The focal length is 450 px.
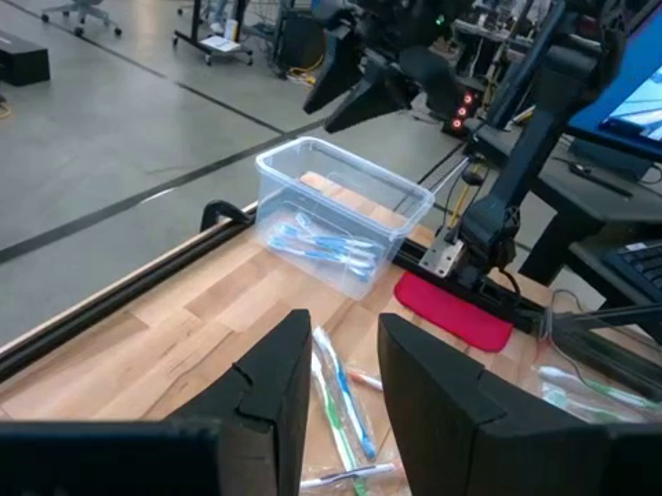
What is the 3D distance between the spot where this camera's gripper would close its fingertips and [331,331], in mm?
529

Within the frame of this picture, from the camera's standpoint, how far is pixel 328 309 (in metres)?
0.67

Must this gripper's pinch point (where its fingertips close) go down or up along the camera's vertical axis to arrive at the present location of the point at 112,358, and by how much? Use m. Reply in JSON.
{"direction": "down", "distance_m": 0.107}

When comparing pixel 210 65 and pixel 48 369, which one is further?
pixel 210 65

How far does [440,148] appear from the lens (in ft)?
13.04

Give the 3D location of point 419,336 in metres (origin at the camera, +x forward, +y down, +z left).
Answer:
(0.091, 0.018, -0.018)

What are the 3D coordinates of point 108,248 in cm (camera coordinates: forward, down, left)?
(185.8, 0.3, 95.8)

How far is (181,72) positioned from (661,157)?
3.65 metres

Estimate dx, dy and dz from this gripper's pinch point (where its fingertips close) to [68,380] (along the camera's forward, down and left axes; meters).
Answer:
(0.345, 0.122, 0.283)

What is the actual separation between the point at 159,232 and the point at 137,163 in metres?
0.66

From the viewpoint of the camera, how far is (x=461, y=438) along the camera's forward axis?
6.3 centimetres

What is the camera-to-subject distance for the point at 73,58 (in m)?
3.41

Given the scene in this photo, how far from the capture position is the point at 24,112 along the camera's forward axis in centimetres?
256.9

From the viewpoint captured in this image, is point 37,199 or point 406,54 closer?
point 406,54

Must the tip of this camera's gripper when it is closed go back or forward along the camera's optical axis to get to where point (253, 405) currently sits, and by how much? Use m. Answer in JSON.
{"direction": "back", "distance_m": 0.048}

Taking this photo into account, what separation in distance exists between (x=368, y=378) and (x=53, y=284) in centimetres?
151.9

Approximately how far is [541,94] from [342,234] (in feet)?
1.09

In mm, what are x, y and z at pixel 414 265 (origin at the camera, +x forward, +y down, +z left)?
(795, 31, -145)

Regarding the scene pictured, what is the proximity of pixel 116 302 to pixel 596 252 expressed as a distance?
887 millimetres

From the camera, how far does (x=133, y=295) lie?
0.57m

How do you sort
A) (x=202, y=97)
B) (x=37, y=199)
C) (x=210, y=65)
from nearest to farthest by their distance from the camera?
(x=37, y=199) < (x=202, y=97) < (x=210, y=65)

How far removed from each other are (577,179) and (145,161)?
2.21 meters

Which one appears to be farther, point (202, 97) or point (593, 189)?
point (202, 97)

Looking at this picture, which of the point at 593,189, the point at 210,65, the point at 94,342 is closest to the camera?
the point at 94,342

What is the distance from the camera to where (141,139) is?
2683 millimetres

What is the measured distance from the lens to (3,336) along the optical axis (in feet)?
4.56

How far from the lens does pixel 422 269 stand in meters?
0.79
